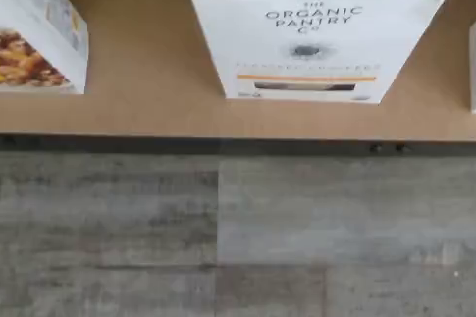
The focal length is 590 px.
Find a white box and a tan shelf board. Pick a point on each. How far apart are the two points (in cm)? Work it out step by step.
White box: pixel (315, 41), depth ~ 33.3 cm
Tan shelf board: pixel (148, 95), depth ~ 47.0 cm
Gap across the image ~ 11.1 cm
Depth gap = 47.0 - 33.3 = 13.7 cm
Total distance = sqrt(gap across the image**2 + depth gap**2) = sqrt(11.1**2 + 13.7**2) = 17.6 cm
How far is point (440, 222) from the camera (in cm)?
51.3
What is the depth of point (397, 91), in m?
0.454
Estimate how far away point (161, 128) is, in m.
0.467
